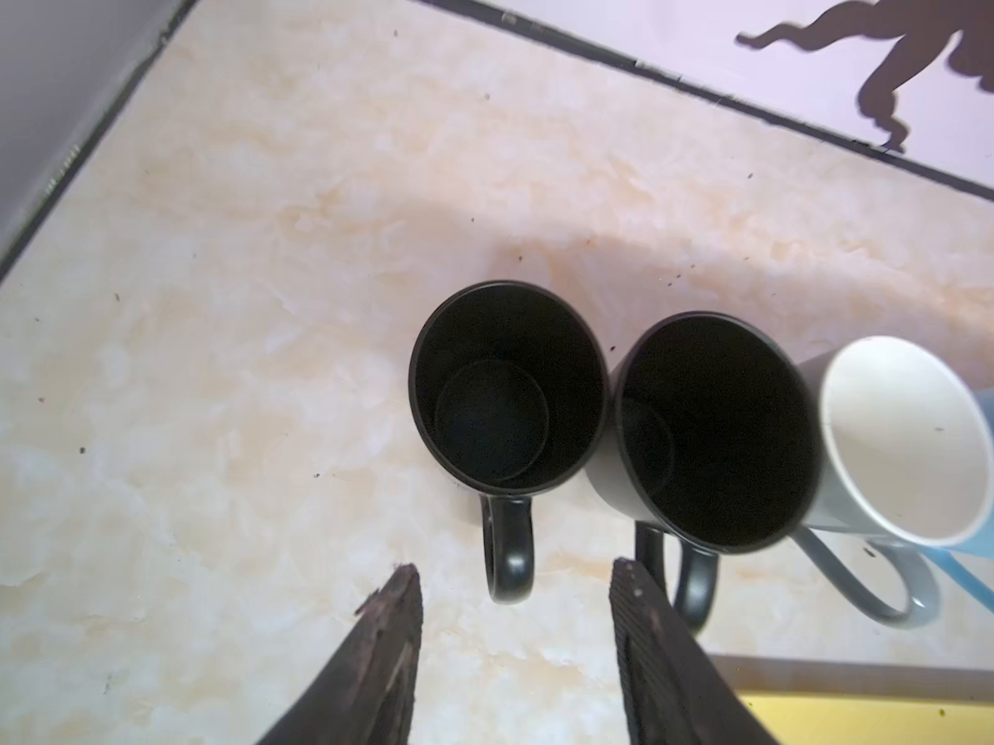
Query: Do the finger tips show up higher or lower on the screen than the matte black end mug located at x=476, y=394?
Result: lower
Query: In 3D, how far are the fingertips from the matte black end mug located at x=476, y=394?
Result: about 15.7cm
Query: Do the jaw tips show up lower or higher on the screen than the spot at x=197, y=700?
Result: higher
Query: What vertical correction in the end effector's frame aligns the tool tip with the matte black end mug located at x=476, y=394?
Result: down: 4.2cm
